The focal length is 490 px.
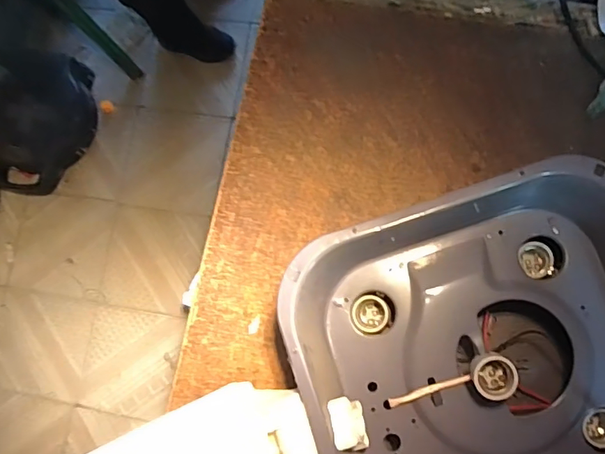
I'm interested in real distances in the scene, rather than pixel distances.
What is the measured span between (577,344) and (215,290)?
0.380m

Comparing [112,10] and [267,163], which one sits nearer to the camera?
[267,163]

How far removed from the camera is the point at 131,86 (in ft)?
5.128

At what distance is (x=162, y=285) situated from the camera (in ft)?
4.563

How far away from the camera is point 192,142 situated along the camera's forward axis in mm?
1428

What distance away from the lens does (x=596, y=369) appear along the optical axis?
41.2 cm

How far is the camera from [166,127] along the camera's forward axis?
4.783 feet

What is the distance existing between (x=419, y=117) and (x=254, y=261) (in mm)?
245

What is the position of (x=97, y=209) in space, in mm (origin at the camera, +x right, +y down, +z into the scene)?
(-571, -42, 1485)

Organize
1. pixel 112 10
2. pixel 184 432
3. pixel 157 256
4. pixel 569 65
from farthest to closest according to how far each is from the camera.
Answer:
1. pixel 112 10
2. pixel 157 256
3. pixel 569 65
4. pixel 184 432

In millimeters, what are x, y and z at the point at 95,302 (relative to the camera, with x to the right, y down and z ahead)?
(-564, 215, 1429)

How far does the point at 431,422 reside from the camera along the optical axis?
1.388ft

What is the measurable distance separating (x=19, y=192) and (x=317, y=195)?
4.116 feet

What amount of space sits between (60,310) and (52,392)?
0.722 feet

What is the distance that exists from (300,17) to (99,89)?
3.705 feet

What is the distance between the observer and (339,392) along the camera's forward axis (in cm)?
43.5

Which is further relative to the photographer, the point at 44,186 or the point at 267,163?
the point at 44,186

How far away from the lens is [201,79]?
4.890 feet

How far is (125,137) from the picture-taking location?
1.521 meters

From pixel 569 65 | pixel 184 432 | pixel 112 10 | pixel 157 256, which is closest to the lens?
pixel 184 432

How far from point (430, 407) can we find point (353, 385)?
0.246 ft

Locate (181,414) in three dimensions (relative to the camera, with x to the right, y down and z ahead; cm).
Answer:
(-11.1, 17.6, 46.1)

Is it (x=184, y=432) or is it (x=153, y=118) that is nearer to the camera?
(x=184, y=432)
